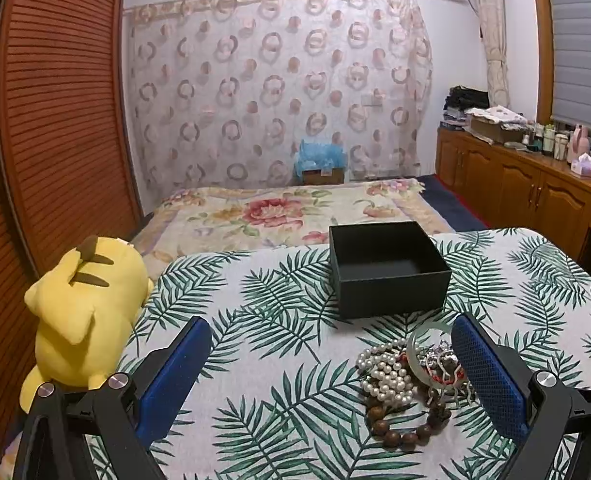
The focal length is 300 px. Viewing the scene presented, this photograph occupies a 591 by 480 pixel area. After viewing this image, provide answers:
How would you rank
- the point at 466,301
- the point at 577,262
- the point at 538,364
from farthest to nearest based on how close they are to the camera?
the point at 577,262
the point at 466,301
the point at 538,364

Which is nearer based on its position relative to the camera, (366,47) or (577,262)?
(577,262)

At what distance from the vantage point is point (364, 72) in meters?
1.917

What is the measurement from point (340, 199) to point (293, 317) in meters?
1.112

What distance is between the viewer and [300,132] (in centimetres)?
212.6

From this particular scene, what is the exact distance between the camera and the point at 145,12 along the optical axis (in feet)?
5.081

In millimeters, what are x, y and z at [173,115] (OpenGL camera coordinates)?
(-933, 910, -1962)

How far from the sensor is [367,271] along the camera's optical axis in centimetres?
40.5

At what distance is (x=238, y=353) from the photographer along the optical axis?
0.973 ft

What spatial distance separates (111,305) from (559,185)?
70.62 inches

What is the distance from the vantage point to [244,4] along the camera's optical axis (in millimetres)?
1629

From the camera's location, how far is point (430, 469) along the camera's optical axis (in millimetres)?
163

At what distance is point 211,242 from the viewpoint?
42.99 inches

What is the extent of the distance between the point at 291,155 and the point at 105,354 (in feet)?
6.415

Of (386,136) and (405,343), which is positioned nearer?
(405,343)

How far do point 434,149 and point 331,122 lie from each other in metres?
0.904

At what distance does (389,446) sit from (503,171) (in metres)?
1.811

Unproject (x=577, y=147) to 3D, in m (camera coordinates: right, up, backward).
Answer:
(1.485, 0.495, -0.997)

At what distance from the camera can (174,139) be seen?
6.719ft

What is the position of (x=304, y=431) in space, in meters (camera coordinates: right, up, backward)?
(0.003, -0.161, -0.214)

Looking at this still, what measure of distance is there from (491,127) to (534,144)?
1.052 ft

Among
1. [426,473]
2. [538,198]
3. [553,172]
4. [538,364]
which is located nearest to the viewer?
[426,473]

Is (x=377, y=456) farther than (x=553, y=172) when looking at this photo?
No
